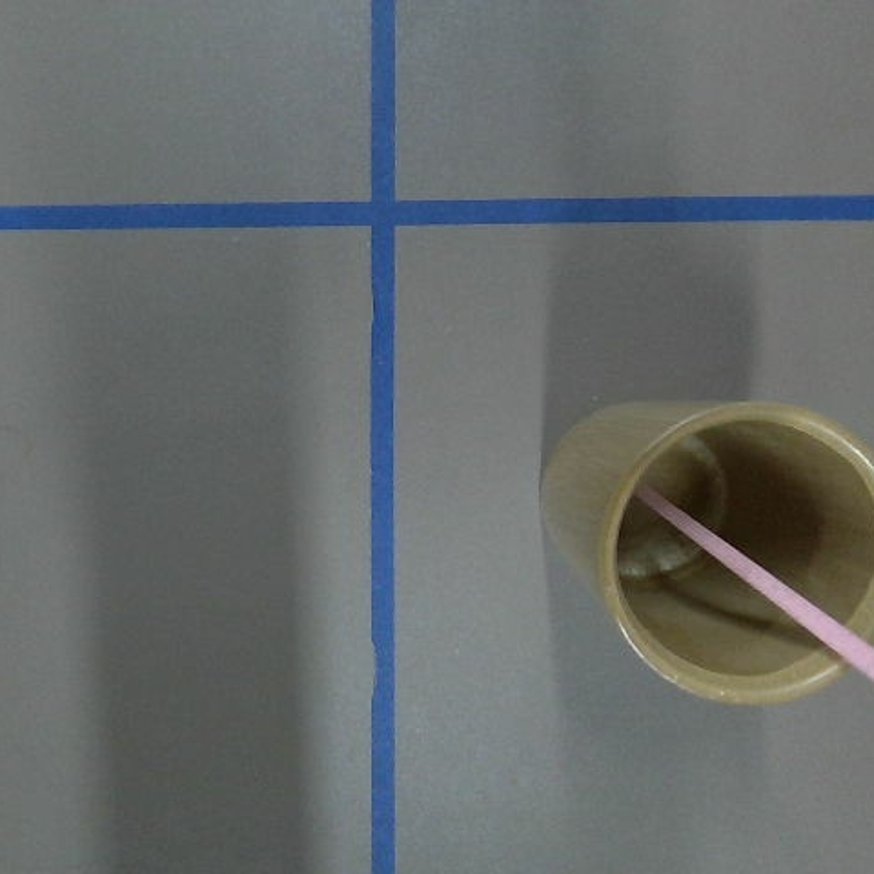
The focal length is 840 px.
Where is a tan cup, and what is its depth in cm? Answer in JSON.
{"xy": [771, 474], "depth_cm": 29.9}
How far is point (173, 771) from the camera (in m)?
0.368
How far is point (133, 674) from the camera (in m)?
0.367
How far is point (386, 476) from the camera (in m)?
0.357
